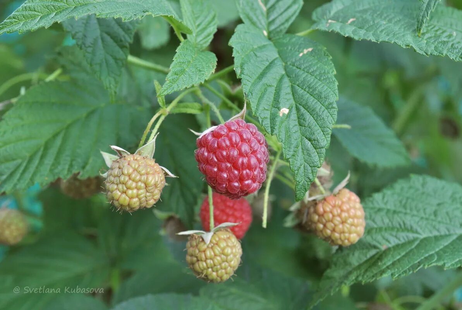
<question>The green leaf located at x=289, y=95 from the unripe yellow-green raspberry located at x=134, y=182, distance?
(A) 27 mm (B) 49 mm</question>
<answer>B</answer>
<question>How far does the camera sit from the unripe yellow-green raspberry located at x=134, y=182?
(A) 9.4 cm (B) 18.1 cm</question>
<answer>B</answer>
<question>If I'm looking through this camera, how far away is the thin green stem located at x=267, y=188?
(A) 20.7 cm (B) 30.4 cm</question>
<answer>A</answer>
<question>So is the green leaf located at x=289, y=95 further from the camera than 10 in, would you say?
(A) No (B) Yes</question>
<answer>A</answer>
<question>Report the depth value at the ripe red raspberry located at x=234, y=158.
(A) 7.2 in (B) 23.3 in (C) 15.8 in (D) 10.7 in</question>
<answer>A</answer>
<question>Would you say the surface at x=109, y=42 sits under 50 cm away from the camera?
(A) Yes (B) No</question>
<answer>A</answer>
